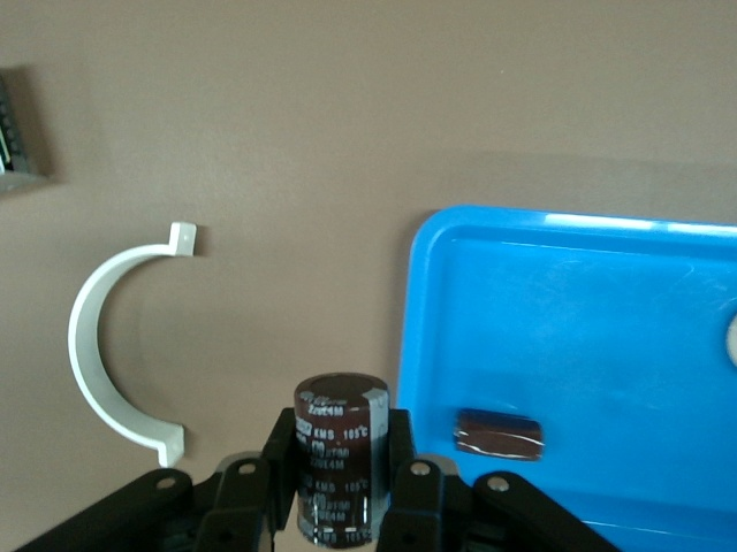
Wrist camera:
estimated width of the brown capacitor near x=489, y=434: 31mm
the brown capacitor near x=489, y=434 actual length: 63mm
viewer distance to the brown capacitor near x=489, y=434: 325mm
